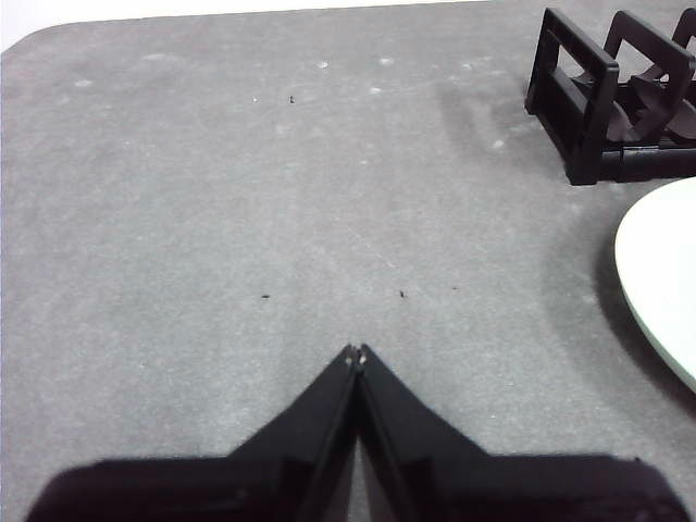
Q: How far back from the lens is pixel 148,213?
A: 315 millimeters
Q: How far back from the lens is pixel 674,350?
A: 199 millimeters
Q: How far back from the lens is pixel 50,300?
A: 260 millimeters
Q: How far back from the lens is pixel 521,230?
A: 294 millimeters
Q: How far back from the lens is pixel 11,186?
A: 344 millimeters
